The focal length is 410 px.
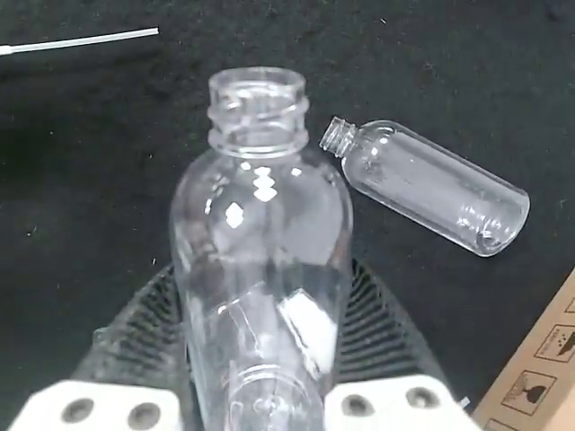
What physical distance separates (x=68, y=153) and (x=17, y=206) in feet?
0.132

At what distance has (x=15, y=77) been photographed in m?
0.243

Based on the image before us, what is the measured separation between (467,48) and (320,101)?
11.2cm

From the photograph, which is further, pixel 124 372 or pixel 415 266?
pixel 415 266

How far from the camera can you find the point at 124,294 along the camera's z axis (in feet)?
0.723

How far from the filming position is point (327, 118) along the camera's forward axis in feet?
0.841

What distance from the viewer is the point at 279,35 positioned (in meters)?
0.266

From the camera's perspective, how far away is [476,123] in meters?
0.266

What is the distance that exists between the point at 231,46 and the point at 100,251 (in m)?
0.149

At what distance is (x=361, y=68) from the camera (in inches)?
10.50

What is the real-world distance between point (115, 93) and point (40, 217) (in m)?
0.084

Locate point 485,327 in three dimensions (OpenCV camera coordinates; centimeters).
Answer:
(11.6, 6.7, 23.5)

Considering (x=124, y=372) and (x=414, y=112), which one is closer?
(x=124, y=372)

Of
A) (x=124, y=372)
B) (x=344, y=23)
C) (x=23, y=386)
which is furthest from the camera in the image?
(x=344, y=23)

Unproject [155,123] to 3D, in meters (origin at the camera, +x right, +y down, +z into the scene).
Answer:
(-0.077, -0.052, 0.245)

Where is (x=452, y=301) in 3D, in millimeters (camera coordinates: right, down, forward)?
(98, 53, 237)

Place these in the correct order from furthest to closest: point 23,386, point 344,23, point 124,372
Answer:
point 344,23, point 23,386, point 124,372

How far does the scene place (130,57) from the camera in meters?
0.253

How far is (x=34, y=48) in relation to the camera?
24.9cm

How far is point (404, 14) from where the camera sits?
279 millimetres

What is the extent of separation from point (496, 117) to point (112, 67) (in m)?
0.247

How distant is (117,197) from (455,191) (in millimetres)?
191
